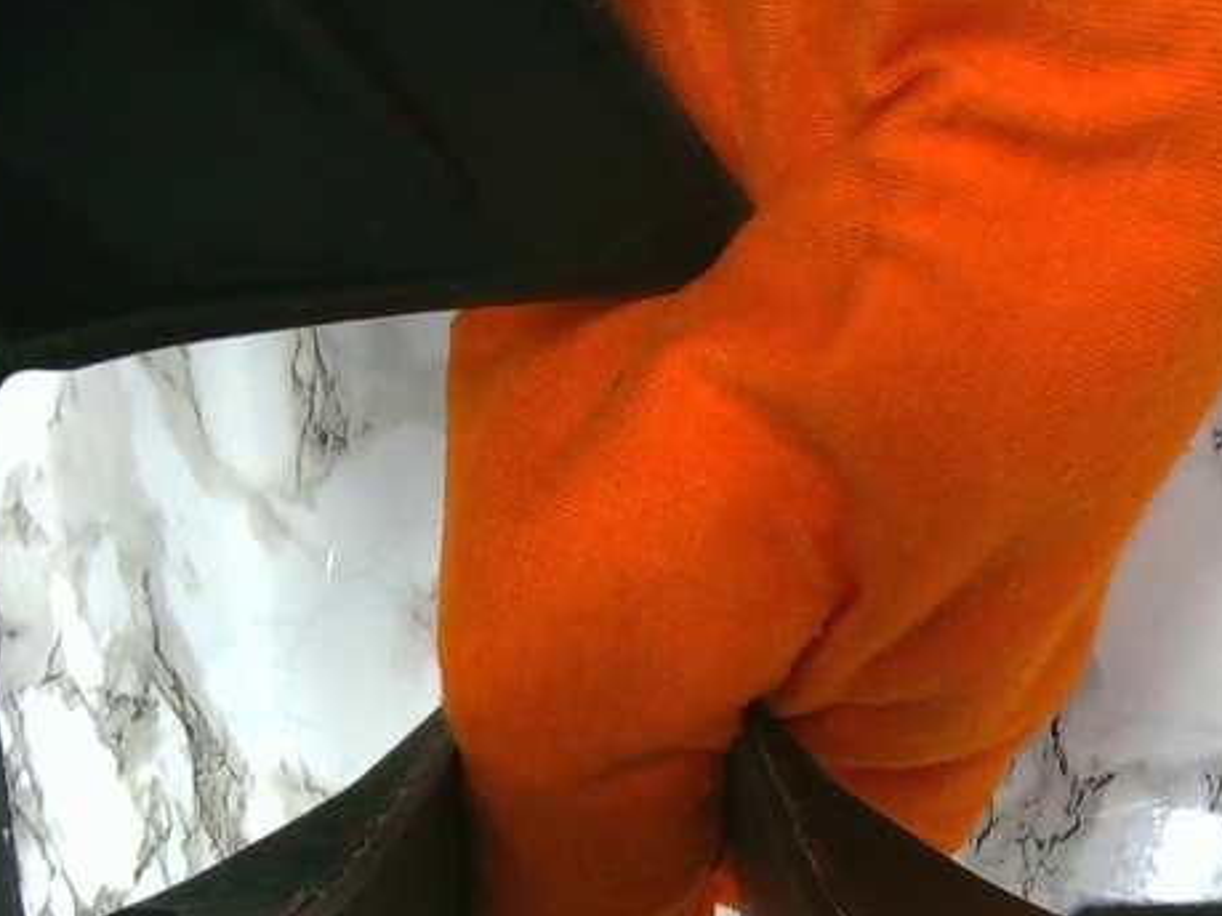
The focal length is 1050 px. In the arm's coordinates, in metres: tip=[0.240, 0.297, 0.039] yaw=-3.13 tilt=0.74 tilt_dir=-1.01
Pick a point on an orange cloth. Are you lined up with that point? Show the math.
Orange cloth: pixel (834, 483)
Going straight down, the gripper lands at: (606, 726)
Gap right in the image ≈ 0.038 m
Gap up in the image ≈ 0.041 m
Image right, in the arm's axes = (cos(yaw), sin(yaw)) = (cos(-3.13), sin(-3.13)) = (-1.000, -0.012)
Image up, in the arm's axes = (-sin(yaw), cos(yaw)) = (0.012, -1.000)
Move = gap right × image right + gap up × image up = 0.038 × (-1.000, -0.012) + 0.041 × (0.012, -1.000) = (-0.038, -0.041) m
New position = tip + move = (0.240, 0.297) + (-0.038, -0.041) = (0.202, 0.256) m
Distance to move = √((-0.038)² + (-0.041)²) = 0.056 m
Lined up (within 0.02 m)? 0.056 ≥ 0.02, so no
